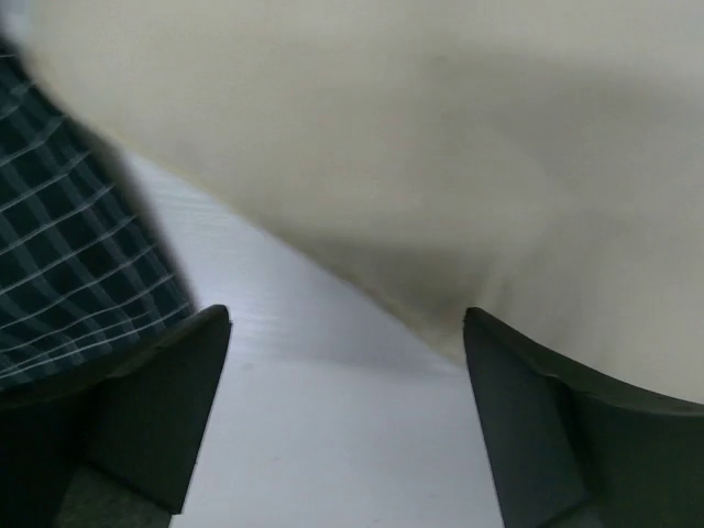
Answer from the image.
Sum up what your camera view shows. My open gripper is over a whitish surface with a plain cream cloth and a dark checked cloth on it.
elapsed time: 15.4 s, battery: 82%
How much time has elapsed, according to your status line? 15.4 s
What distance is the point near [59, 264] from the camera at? 8.0 inches
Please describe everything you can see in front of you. A pale cream cloth with soft folds fills the upper right of the view, and a dark cloth with a light checked pattern is at the left. Both lie on a smooth whitish surface. Two dark gripper fingers reach in from the lower corners.
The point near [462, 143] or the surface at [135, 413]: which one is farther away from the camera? the point near [462, 143]
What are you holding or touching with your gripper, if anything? Nothing that I can see between the fingers.
